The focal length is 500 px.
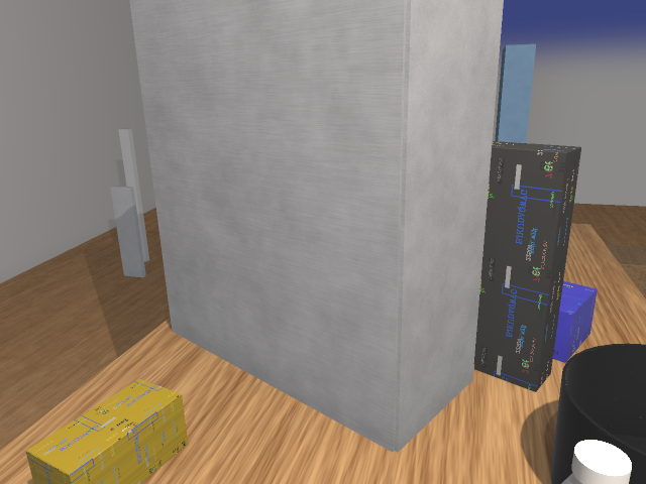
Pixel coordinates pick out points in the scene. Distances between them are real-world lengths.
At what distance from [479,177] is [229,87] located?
12.00 inches

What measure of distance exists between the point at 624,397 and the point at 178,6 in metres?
0.680

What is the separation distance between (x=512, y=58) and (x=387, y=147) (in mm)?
2118

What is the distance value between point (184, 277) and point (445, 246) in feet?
1.333

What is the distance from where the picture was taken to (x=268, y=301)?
631 millimetres

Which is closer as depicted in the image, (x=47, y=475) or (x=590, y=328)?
(x=47, y=475)

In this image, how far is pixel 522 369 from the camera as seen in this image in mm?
650

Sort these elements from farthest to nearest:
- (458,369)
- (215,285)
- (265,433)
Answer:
1. (215,285)
2. (458,369)
3. (265,433)

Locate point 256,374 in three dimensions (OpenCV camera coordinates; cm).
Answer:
(-9.1, 18.2, 69.0)

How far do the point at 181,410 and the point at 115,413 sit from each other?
0.067 metres

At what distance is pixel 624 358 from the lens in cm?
53.5

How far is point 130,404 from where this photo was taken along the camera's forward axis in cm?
53.0

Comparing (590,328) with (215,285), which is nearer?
(215,285)

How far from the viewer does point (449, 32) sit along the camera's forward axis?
0.463 metres

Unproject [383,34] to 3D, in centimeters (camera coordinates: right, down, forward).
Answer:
(5.1, -17.7, 43.0)

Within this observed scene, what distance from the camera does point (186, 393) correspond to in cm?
66.0

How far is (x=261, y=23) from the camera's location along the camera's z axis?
1.711ft

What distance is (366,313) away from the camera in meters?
0.523

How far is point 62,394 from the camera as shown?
1.956m

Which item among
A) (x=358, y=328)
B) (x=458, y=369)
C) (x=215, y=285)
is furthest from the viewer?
(x=215, y=285)

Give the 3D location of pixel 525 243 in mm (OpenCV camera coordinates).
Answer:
(244, 2, 606)

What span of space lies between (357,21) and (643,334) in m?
0.669

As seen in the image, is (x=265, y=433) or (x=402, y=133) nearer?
(x=402, y=133)
